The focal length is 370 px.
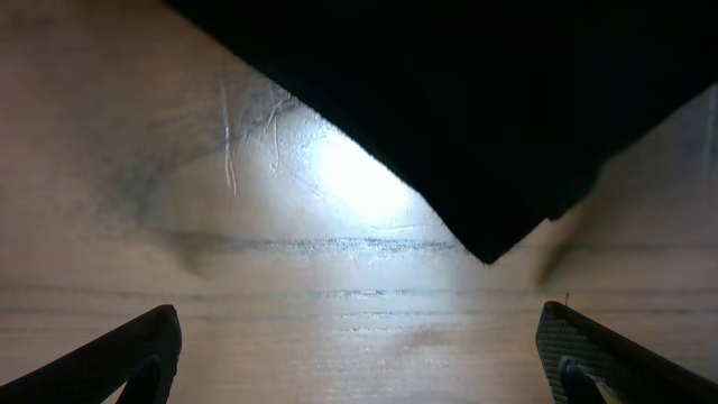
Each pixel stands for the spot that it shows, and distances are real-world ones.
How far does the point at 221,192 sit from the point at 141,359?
4.1 cm

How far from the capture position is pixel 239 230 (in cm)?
9.3

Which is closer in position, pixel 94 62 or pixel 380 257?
pixel 94 62

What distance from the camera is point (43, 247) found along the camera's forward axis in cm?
10.0

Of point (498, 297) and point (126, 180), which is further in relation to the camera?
point (498, 297)

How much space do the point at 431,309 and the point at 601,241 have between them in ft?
0.161

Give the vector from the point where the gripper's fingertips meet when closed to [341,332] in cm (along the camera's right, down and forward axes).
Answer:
(-0.4, 0.9, 2.6)

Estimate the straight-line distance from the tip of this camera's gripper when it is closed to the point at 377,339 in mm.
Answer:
31

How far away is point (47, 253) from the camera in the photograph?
101 millimetres

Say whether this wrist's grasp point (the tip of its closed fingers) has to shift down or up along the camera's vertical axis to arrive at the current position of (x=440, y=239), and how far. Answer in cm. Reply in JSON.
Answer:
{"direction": "up", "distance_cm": 2.5}

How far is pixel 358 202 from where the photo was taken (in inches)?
3.33

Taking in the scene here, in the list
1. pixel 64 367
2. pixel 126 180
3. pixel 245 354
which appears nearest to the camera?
pixel 64 367

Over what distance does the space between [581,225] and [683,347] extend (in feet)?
0.246

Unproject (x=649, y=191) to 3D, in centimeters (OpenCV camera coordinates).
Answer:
(6.5, -0.2, 7.9)

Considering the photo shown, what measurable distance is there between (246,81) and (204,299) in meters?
0.074

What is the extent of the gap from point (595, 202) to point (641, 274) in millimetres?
33

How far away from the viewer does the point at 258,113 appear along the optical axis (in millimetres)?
72

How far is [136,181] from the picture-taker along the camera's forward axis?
84 millimetres

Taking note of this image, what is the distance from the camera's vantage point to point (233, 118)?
0.072 metres

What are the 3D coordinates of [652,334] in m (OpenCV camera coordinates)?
(0.094, 0.043, 0.114)

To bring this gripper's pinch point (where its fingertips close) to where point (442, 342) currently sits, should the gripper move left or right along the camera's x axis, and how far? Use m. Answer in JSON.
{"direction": "right", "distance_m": 0.030}

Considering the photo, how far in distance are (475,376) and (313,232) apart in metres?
0.093

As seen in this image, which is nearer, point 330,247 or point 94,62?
point 94,62

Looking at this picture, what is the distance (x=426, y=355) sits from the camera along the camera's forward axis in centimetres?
12.8

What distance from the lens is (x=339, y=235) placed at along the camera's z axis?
92 millimetres

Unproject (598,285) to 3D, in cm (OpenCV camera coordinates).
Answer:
(6.8, 2.4, 10.0)

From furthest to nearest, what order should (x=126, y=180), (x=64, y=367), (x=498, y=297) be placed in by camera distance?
(x=498, y=297)
(x=126, y=180)
(x=64, y=367)
